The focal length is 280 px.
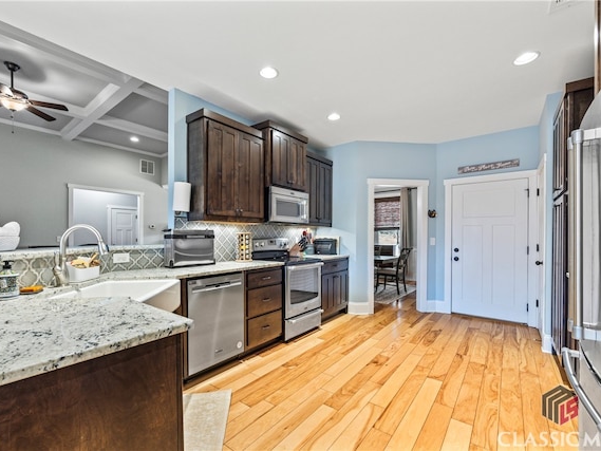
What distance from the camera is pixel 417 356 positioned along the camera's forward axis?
114 inches

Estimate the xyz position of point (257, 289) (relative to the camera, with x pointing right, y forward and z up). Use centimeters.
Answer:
(-46, 289, -68)

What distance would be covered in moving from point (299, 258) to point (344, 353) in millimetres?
1314

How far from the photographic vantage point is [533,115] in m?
3.56

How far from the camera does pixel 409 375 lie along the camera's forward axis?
252cm

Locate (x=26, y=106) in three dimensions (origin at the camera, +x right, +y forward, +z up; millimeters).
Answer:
(-3079, 3014, 1340)

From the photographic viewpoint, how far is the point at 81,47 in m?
2.19

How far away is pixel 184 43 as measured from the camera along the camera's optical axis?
2.17m

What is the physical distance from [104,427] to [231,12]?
89.9 inches

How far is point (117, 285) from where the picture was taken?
6.53ft

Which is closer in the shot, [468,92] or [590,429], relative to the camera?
[590,429]

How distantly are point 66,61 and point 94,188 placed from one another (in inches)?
118

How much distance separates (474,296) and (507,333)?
2.48 feet

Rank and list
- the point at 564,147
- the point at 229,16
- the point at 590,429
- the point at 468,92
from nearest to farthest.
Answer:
the point at 590,429 → the point at 229,16 → the point at 564,147 → the point at 468,92

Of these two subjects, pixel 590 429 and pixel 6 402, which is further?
pixel 590 429

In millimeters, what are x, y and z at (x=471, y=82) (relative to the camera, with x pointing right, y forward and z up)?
(1682, 2811, 1405)

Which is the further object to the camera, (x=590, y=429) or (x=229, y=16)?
(x=229, y=16)

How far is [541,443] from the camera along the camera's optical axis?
1747 mm

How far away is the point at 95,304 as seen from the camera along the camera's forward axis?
3.88 ft

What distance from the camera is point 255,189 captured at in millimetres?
3337

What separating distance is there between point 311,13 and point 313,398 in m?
2.78

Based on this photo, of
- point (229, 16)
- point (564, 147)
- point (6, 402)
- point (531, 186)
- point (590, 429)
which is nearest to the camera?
point (6, 402)

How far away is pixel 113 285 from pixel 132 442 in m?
1.46
